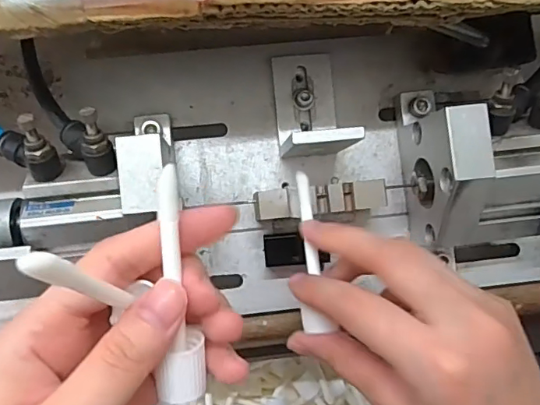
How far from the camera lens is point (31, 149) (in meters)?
0.22

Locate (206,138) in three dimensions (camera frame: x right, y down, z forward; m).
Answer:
(-0.038, -0.039, 0.295)

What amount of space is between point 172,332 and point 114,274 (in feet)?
0.09

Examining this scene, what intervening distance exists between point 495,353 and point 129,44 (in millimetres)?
253

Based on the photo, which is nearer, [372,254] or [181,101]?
[372,254]

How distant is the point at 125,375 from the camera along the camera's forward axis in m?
0.15

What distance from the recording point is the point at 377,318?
201 millimetres

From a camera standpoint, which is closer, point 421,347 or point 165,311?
point 165,311

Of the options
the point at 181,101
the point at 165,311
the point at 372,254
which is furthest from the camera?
the point at 181,101

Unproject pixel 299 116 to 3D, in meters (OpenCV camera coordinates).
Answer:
(0.017, -0.052, 0.295)

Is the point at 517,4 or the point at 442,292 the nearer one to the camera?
the point at 442,292

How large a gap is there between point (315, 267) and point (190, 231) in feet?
0.33

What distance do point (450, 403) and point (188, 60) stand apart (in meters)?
0.22

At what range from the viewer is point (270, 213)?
0.26 metres

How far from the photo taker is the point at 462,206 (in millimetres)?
249

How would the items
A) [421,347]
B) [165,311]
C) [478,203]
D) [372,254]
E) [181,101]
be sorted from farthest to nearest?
[181,101] → [478,203] → [372,254] → [421,347] → [165,311]

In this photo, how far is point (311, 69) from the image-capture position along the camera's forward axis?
0.29 m

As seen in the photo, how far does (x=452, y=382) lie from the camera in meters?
0.18

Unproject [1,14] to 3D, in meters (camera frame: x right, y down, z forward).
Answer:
(-0.114, -0.080, 0.204)

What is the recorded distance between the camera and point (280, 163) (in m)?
0.30

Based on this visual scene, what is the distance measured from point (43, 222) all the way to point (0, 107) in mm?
172

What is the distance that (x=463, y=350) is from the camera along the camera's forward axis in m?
0.18

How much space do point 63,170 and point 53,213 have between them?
22 millimetres
